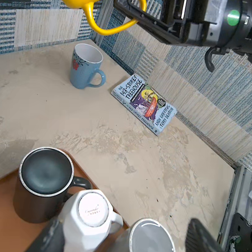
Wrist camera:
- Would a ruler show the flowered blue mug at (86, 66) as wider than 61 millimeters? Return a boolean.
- true
